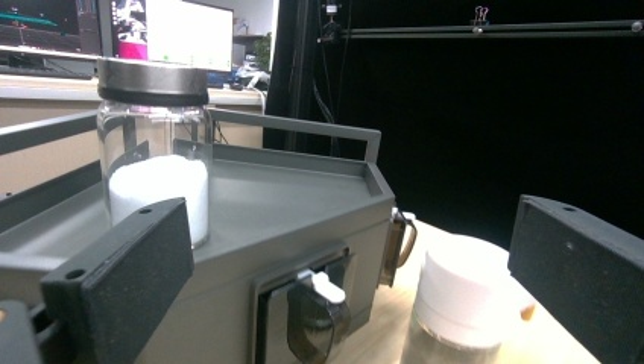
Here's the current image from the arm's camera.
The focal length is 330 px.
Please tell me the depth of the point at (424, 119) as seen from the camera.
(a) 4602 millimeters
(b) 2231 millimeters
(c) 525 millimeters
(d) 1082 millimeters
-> d
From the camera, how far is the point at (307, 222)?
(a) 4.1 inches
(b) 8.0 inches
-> b
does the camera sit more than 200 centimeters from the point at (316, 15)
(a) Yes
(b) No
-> b
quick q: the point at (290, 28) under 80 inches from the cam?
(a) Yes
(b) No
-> a
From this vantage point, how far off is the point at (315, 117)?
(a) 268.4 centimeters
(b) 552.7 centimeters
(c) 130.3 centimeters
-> c
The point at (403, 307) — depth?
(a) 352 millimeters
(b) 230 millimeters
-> a
